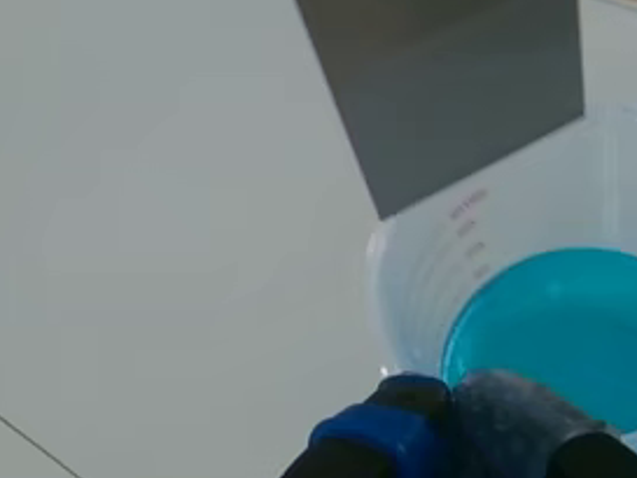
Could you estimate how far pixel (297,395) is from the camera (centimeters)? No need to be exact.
The range from the camera to pixel (297,395) is 30 cm.
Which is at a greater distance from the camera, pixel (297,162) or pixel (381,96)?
In this photo, of pixel (297,162) and pixel (381,96), the more distant one is pixel (297,162).
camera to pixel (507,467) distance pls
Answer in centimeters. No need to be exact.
The distance from the camera to pixel (507,467) comes out to 11 cm.
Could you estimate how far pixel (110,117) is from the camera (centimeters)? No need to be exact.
Along the camera's viewing axis, pixel (110,117) is 40 cm out.
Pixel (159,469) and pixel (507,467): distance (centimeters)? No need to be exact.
The direct distance between pixel (159,469) and pixel (507,467) works out to 21 cm.
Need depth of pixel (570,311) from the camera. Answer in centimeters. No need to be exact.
The depth of pixel (570,311) is 28 cm.
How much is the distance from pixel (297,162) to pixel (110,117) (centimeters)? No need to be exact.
Measured point to point, pixel (297,162) and pixel (110,117) are 9 cm apart.
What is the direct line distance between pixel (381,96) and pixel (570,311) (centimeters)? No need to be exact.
In the real scene, pixel (381,96) and pixel (570,311) are separated by 14 cm, point to point.
